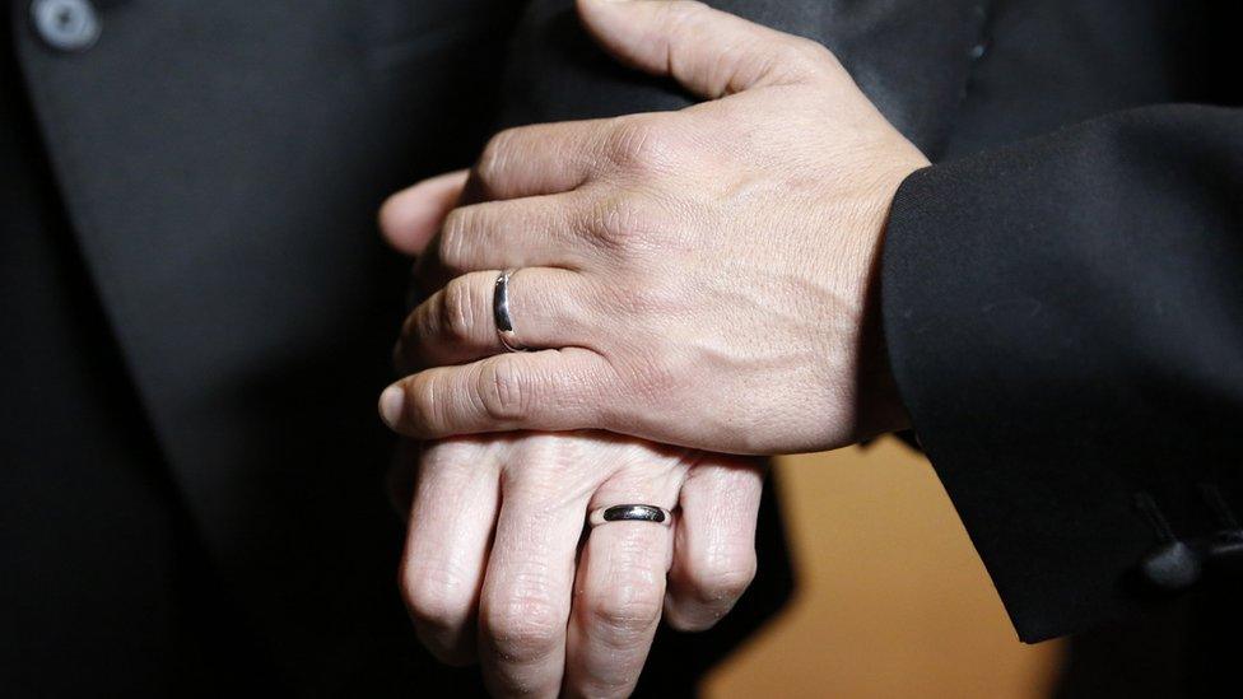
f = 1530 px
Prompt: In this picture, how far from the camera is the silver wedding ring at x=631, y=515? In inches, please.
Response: 15.1 inches

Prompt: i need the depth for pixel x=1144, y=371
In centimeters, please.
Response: 33.9 centimeters

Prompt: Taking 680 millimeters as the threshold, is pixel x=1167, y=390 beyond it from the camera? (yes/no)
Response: no

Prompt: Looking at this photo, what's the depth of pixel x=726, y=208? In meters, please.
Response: 0.378 meters

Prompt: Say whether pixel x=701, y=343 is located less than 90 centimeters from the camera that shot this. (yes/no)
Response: yes

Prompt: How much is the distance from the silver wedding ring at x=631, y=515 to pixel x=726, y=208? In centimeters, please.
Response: 8.0 centimeters

